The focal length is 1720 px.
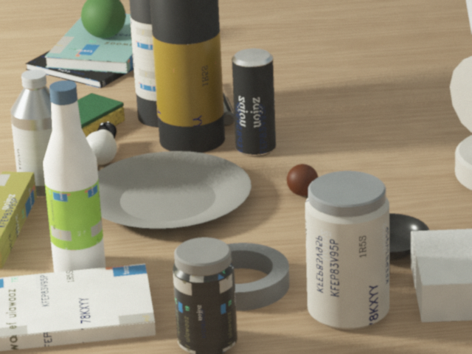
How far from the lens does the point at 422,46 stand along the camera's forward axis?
255.2 cm

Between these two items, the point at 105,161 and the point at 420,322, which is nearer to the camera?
the point at 420,322

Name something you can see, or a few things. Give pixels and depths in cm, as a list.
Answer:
- bottle (72,187): 192.0 cm
- jar (205,296): 178.0 cm

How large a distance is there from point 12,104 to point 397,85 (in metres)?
0.545

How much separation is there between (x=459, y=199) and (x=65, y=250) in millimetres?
497

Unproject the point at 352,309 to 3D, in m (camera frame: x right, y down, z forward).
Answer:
(0.124, 0.141, 1.837)

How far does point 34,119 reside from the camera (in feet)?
6.950

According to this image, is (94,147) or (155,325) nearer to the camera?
(155,325)

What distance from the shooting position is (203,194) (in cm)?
214.5

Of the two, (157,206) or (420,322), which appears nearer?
(420,322)

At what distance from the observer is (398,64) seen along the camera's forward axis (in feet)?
8.183

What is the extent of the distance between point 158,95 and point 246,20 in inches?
18.15

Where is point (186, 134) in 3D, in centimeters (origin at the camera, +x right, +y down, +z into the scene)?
(-6.5, -5.5, 224.5)

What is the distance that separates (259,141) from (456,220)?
0.993ft

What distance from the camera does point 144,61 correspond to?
7.534 feet

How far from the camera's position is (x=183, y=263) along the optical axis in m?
1.773

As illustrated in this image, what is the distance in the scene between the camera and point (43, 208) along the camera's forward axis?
2137 millimetres

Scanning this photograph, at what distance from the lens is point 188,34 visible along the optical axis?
218.2 centimetres
